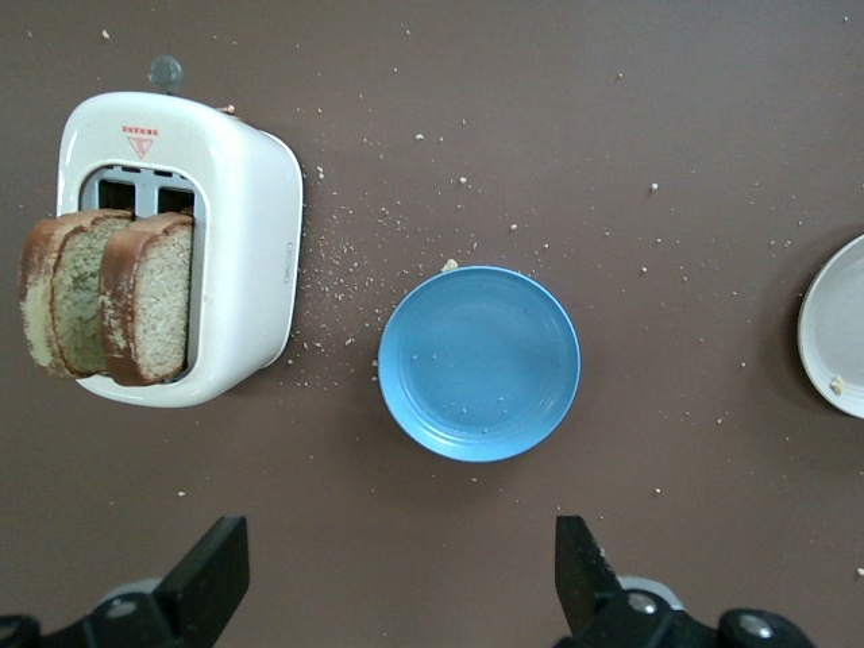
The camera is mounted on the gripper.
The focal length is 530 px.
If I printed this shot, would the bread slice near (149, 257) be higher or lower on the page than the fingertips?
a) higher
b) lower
a)
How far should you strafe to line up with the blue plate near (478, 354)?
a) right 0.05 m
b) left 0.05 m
a)
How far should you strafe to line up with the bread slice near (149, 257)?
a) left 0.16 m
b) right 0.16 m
a)
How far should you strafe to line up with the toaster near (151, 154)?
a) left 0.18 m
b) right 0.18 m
a)
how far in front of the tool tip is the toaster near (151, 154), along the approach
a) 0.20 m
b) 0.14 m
a)
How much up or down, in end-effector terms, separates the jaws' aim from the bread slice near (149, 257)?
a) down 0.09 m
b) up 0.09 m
b)
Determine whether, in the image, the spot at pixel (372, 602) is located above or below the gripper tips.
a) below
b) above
a)
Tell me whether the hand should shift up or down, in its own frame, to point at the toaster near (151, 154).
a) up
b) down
a)
